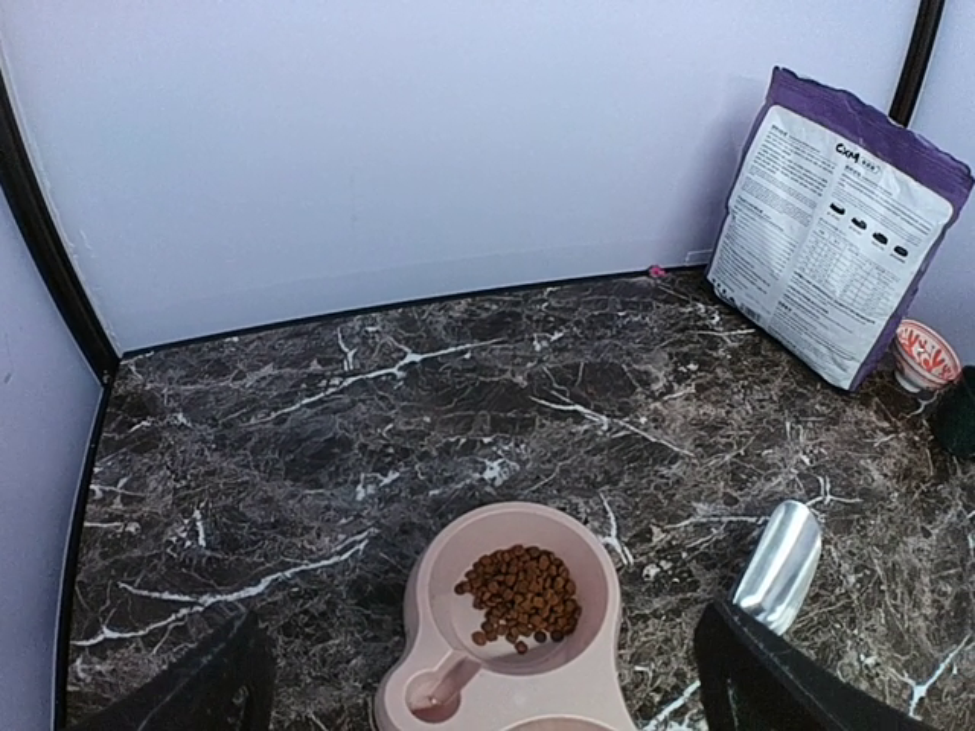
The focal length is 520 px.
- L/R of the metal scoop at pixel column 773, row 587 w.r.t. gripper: Right.
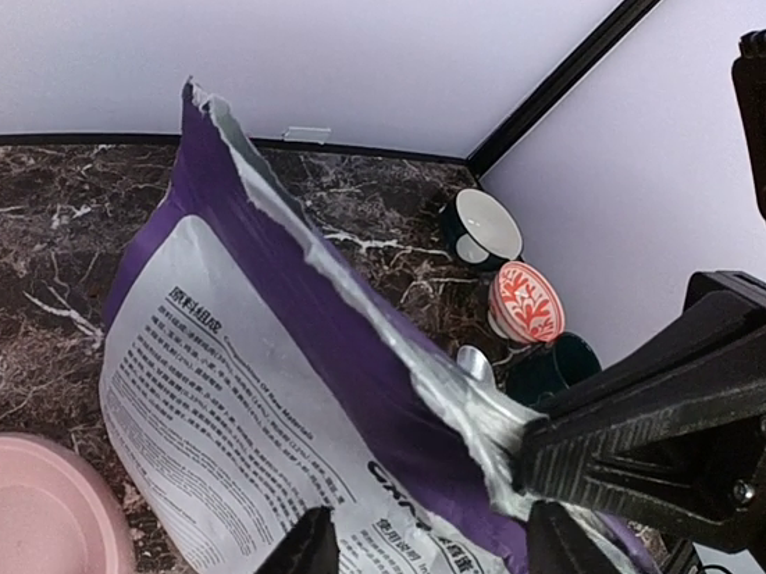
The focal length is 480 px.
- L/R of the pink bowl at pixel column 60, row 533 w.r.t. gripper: Left.
